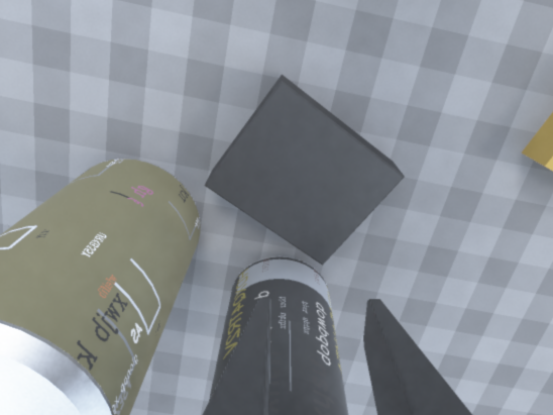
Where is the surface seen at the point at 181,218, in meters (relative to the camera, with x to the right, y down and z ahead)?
(-0.041, 0.005, 0.183)

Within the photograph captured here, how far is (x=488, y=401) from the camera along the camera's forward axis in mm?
261

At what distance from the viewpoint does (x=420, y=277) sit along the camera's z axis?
0.23 metres

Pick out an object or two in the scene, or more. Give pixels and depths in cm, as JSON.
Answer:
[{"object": "box", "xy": [303, 172], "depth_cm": 17.8}, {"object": "can", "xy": [296, 366], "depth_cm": 15.0}]

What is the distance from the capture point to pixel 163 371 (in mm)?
256

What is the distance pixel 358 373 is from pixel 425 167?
131mm

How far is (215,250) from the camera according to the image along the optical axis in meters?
0.22

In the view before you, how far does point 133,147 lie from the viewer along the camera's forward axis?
0.655 ft

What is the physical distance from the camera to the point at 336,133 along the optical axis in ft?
0.56

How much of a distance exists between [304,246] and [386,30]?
0.10 meters

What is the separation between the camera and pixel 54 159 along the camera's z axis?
0.665 feet

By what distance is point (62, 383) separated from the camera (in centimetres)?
9.7

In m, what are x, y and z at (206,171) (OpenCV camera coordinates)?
(-0.034, -0.018, 0.204)

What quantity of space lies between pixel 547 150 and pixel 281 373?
0.478 ft
